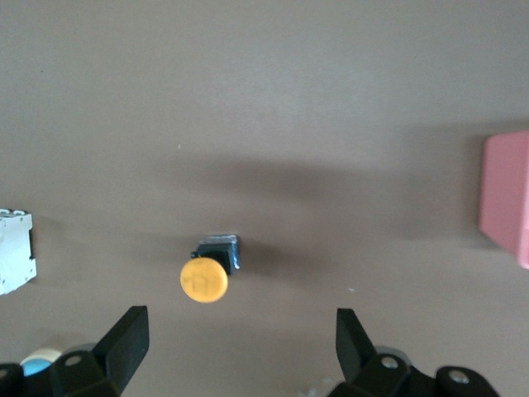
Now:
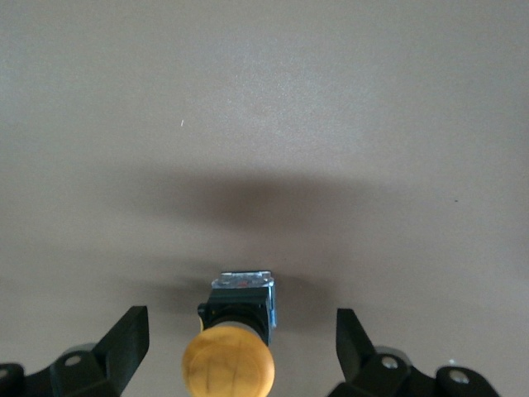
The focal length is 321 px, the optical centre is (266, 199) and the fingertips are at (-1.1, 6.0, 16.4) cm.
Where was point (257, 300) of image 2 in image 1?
[223, 249]
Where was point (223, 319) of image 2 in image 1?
[203, 257]
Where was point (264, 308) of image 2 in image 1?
[227, 253]
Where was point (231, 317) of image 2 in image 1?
[208, 256]
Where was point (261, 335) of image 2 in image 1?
[224, 267]
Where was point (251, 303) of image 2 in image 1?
[220, 251]
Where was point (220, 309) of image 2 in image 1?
[202, 254]
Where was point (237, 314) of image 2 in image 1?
[211, 255]
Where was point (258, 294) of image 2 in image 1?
[224, 246]
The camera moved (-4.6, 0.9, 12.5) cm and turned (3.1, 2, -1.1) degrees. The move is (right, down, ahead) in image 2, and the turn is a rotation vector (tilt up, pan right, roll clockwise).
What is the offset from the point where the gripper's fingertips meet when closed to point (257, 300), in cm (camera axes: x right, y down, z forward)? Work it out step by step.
Same point in image 1: (223, 249)
Lens distortion: small
Without the rotation = (223, 249) rotated by (-3.1, -2, 1.1) degrees = (210, 266)
Disparity in x = 210 - 257 = -47 px
Pixels from centre = 210 - 266 = -56 px
Depth = (focal length * move right - pixels from centre * move ahead) / disparity = (321 * (-4.6) - (-56) * 12.5) / (-47) = (-1476.6 - (-700)) / (-47) = -776.6 / (-47) = 16.5 cm
Right of the camera = (x - centre x) * depth / focal length = (257 - 266) * 16.5 / 321 = -0.5 cm
Down from the camera = (y - centre y) * depth / focal length = (300 - 199) * 16.5 / 321 = 5.2 cm
Offset = (right, down, depth) - fingertips = (-0.5, 5.2, 16.5) - (-1.1, 6.0, 16.4) = (0.6, -0.8, 0.1) cm
Between the fingers? yes
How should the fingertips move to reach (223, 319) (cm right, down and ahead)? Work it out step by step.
Same point in image 1: (203, 257)
Lens distortion: small
Without the rotation = (203, 257) rotated by (-3.1, -2, 1.1) degrees = (189, 274)
Disparity in y = 274 - 319 = -45 px
Pixels from centre = 274 - 199 = 75 px
Depth = (focal length * move down - pixels from centre * move ahead) / disparity = (321 * 0.9 - 75 * 12.5) / (-45) = (288.9 - 937.5) / (-45) = -648.6 / (-45) = 14.4 cm
Right of the camera = (x - centre x) * depth / focal length = (223 - 266) * 14.4 / 321 = -1.9 cm
Down from the camera = (y - centre y) * depth / focal length = (319 - 199) * 14.4 / 321 = 5.4 cm
Offset = (right, down, depth) - fingertips = (-1.9, 5.4, 14.4) - (-1.1, 6.0, 16.4) = (-0.8, -0.6, -2.0) cm
Between the fingers? yes
